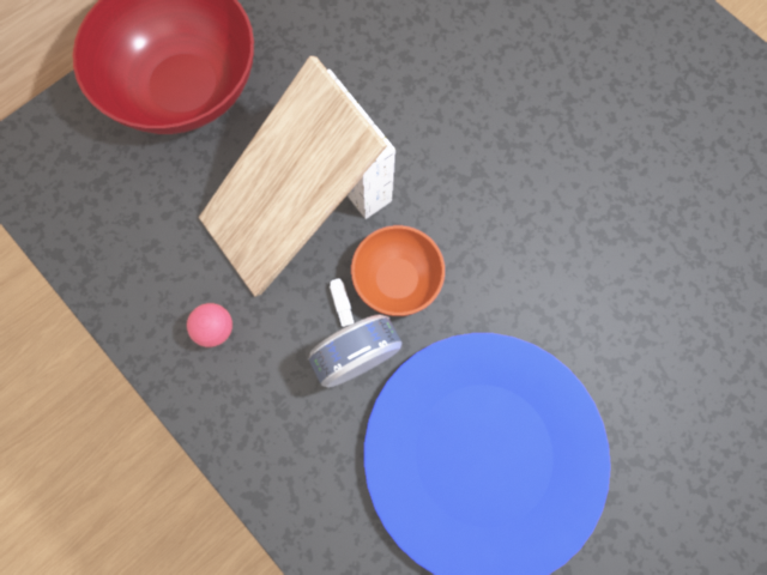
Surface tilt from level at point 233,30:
57°
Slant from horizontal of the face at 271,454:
0°
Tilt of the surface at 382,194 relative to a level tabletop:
90°
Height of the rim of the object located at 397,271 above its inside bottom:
0.033 m
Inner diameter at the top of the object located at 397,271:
0.088 m
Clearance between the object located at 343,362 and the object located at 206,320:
0.088 m
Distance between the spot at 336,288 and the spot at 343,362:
0.110 m
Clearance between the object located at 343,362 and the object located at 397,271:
0.006 m
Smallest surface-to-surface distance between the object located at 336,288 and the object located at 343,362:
0.014 m
